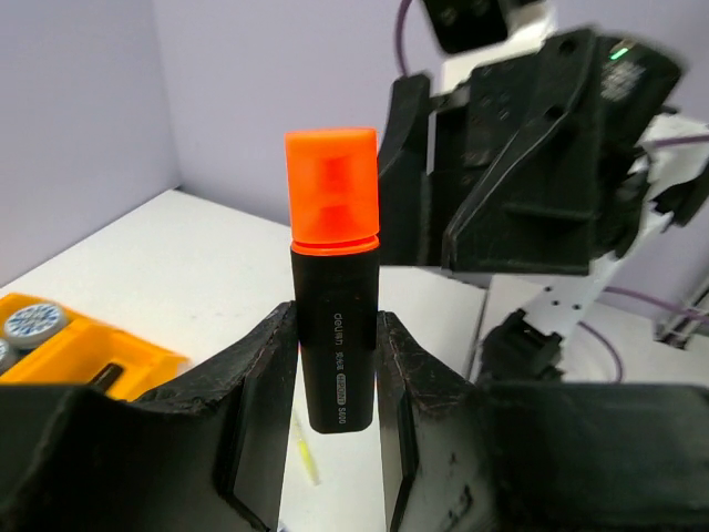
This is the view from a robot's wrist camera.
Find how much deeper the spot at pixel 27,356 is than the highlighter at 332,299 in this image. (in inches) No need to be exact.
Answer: 14
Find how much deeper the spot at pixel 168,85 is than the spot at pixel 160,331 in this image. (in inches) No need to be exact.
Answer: 9
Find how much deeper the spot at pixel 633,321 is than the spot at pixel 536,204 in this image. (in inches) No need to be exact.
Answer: 22
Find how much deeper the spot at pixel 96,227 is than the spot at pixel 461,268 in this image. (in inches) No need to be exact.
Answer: 26
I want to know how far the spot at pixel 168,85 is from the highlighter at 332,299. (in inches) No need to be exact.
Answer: 35
